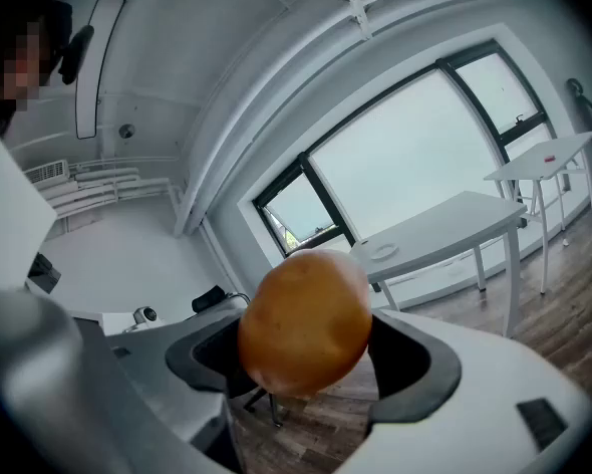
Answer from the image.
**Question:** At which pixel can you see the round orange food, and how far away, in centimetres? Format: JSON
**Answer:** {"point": [306, 322], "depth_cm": 7}

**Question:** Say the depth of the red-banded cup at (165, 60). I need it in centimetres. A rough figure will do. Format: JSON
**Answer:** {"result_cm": null}

